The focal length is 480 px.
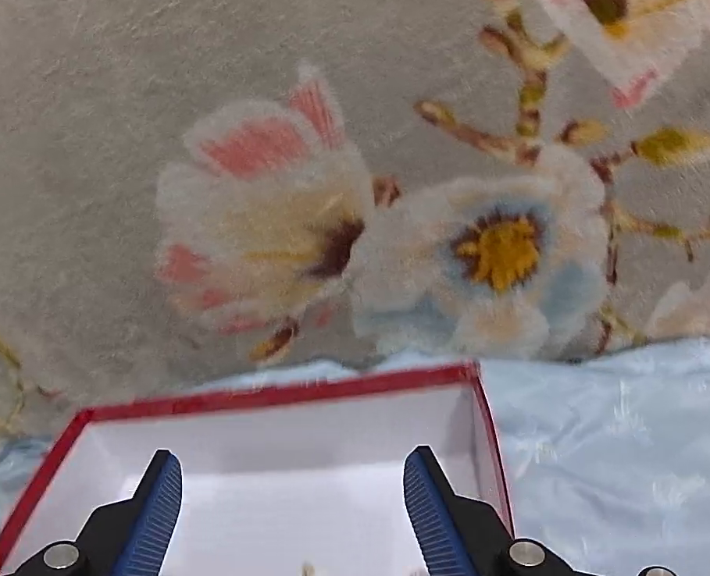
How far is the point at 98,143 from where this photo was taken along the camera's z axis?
0.970ft

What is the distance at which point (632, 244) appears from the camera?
344mm

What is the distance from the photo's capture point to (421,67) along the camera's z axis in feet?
0.912

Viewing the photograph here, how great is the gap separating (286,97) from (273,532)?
0.300 meters

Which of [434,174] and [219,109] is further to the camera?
[434,174]

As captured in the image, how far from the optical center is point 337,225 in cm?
34.0

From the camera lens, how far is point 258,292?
0.370 meters

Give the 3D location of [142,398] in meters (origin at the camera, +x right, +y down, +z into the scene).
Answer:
(-0.210, 0.108, 0.440)

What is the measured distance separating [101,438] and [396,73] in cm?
37.0

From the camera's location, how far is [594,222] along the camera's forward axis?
334mm

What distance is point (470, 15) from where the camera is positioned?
0.843 feet

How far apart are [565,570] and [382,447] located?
288mm

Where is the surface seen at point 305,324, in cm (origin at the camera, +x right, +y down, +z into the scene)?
(-3.9, 2.9, 38.9)

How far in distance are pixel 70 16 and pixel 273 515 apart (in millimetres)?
388

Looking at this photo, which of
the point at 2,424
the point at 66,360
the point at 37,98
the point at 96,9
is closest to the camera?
the point at 96,9

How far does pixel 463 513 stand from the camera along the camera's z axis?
0.290 ft

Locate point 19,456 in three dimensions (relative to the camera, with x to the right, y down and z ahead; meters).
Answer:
(-0.402, 0.198, 0.457)

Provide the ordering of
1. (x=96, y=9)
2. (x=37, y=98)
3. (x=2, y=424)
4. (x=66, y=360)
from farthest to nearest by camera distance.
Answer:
1. (x=2, y=424)
2. (x=66, y=360)
3. (x=37, y=98)
4. (x=96, y=9)

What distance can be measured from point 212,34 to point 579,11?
229 millimetres

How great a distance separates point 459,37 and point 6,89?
1.027 ft

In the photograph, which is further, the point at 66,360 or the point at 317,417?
the point at 66,360

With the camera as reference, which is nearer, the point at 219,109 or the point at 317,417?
the point at 219,109

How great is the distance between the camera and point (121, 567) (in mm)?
67
